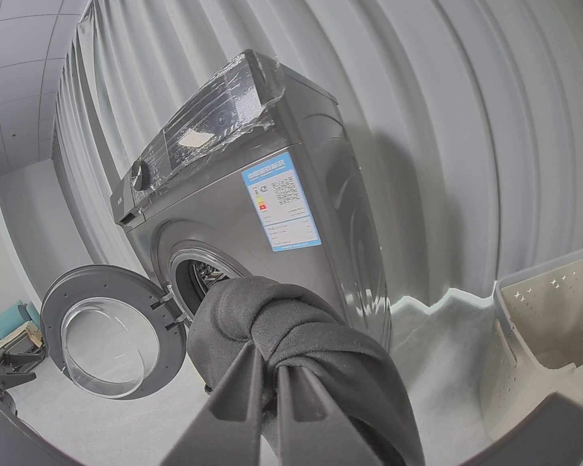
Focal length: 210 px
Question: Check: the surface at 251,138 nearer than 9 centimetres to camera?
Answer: No.

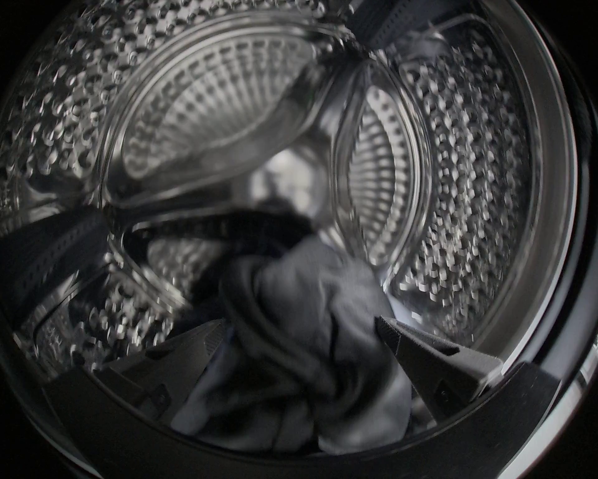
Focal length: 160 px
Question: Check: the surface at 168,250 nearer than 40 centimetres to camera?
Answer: Yes.

